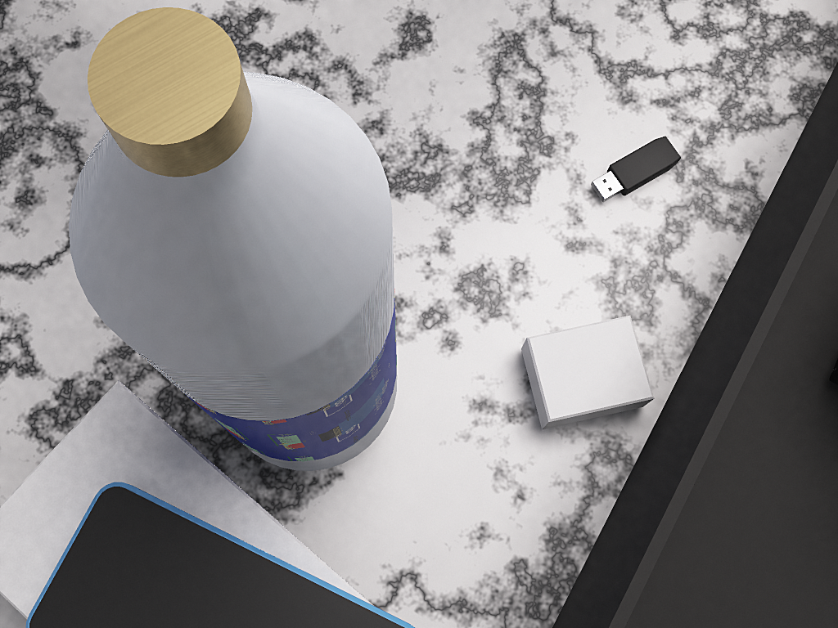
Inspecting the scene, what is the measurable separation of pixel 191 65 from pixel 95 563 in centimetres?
26.9

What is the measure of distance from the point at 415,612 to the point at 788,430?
8.00 inches

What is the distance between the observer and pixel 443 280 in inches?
20.09

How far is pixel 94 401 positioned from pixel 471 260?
0.664 ft

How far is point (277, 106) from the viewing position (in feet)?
0.759

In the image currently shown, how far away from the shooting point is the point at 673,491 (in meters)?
0.369

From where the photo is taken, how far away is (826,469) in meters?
0.485

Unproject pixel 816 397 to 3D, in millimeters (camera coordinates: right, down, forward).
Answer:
(198, 42, 494)

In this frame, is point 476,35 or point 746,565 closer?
point 746,565

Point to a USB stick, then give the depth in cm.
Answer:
(637, 168), 51.8 cm

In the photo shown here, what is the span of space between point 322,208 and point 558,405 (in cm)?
25.4

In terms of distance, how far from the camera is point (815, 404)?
493mm

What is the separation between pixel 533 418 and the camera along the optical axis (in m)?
0.492

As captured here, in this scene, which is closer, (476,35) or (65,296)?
(65,296)

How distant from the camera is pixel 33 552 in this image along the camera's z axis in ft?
1.346

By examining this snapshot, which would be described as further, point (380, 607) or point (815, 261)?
point (815, 261)

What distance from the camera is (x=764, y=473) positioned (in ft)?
1.587

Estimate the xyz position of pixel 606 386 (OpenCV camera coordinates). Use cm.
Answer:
(8.9, 3.4, 47.1)
